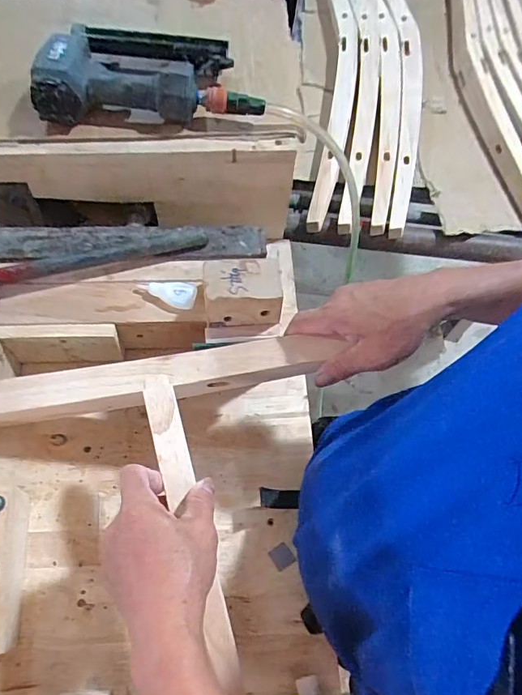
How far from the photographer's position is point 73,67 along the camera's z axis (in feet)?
1.89

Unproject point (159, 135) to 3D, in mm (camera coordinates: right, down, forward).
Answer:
(-134, -272, 611)

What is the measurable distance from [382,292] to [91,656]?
19.38 inches

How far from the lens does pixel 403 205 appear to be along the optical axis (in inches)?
39.52

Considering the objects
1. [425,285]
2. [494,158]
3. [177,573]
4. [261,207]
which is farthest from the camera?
[494,158]

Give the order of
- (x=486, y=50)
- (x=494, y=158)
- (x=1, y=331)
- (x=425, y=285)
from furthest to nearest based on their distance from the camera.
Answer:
1. (x=486, y=50)
2. (x=494, y=158)
3. (x=1, y=331)
4. (x=425, y=285)

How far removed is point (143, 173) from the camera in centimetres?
63.3

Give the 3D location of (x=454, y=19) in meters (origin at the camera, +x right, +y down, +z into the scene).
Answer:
(0.465, -0.790, 1.230)

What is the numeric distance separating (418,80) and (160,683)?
4.169 feet

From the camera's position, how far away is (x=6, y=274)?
0.55 meters

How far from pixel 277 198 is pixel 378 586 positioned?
0.56 m

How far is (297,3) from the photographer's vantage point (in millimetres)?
1208

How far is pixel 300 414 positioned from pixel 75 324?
31.6 centimetres

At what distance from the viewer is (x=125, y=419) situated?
588mm

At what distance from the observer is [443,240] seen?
0.99 meters

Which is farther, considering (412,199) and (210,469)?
(412,199)

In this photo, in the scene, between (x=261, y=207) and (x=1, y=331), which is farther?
(x=261, y=207)

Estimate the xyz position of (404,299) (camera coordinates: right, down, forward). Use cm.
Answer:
(12.4, -4.0, 41.0)

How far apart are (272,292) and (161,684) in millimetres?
343

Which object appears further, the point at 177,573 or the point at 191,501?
the point at 191,501

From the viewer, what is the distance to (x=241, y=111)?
0.62 metres

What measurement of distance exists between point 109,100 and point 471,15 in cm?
106.2

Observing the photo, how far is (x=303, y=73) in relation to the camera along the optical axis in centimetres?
118.2
